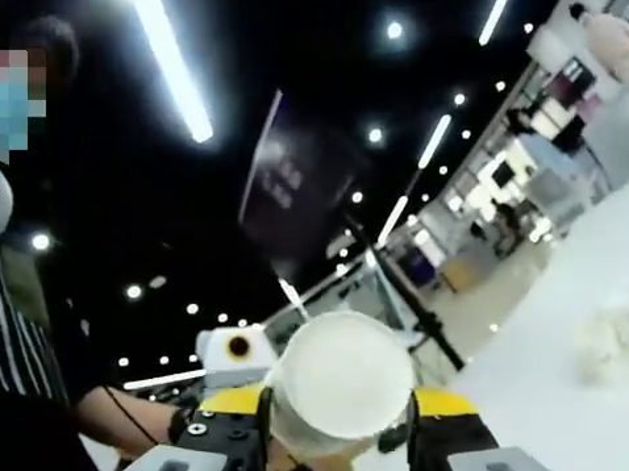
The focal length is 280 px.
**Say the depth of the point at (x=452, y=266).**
4.91 metres

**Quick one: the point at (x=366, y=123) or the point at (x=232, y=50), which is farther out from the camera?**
The point at (x=366, y=123)

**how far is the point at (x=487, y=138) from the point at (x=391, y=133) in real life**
2.76 metres

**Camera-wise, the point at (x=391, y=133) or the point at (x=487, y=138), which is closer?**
The point at (x=391, y=133)

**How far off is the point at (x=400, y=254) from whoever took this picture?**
6.27 metres

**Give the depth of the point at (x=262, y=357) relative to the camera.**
0.26 metres

